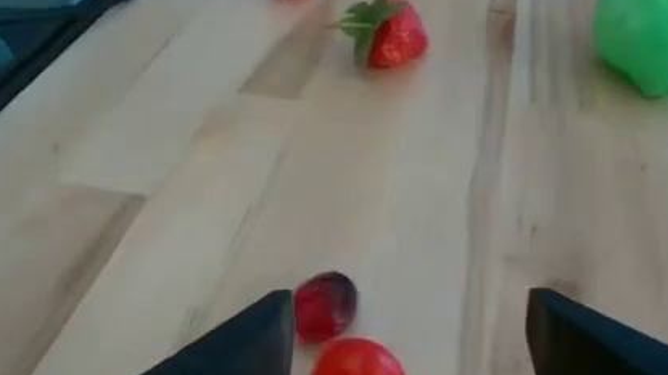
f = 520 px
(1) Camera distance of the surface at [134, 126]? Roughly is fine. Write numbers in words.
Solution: Two hundred forty-one millimetres.
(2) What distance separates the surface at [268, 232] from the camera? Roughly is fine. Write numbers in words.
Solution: One hundred ninety-four millimetres.
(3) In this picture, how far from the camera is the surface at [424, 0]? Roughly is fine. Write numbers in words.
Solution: Three hundred five millimetres.
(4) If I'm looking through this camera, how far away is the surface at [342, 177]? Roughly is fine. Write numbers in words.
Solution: Two hundred eleven millimetres.
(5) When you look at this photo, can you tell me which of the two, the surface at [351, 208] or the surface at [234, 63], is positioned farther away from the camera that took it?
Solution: The surface at [234, 63].
